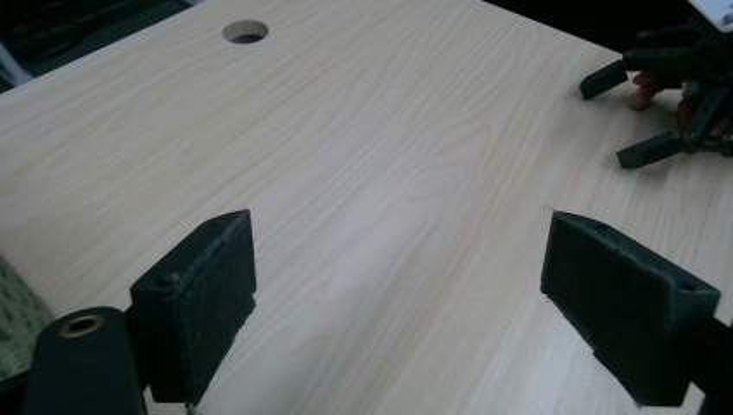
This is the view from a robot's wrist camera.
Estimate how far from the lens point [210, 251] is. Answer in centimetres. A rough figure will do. 8 centimetres
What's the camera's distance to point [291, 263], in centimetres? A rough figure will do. 25 centimetres
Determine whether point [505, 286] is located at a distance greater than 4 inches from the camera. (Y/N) Y
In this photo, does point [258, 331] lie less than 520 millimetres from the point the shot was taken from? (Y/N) Y
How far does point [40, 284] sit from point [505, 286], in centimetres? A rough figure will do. 30 centimetres
